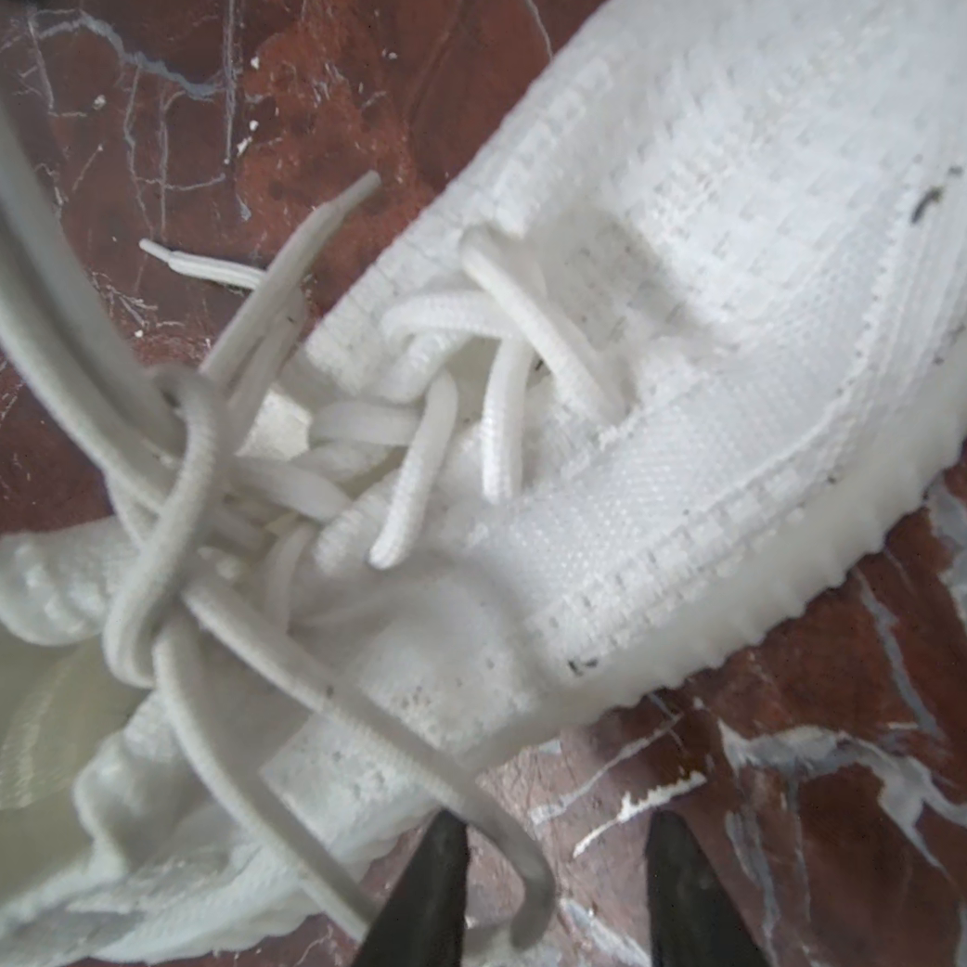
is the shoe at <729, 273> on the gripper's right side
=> yep
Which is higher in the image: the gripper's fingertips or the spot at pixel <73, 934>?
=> The gripper's fingertips are higher in the image.
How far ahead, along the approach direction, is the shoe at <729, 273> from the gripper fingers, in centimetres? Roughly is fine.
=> Close to 4 cm.
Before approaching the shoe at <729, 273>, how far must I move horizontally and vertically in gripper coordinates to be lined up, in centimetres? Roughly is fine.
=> The gripper should go 3 cm right and 7 cm up.
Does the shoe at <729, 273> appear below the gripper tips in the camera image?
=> Nope.
